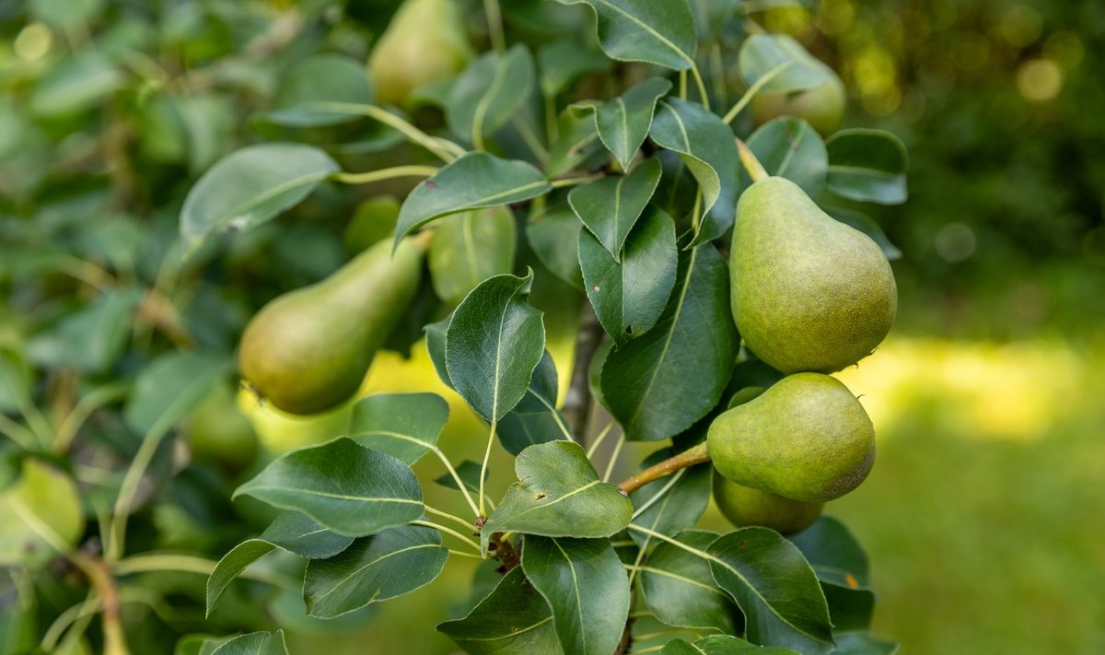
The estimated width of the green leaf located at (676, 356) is 41 millimetres.
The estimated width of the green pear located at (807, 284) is 57 millimetres.
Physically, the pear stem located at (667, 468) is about 37 millimetres in length.
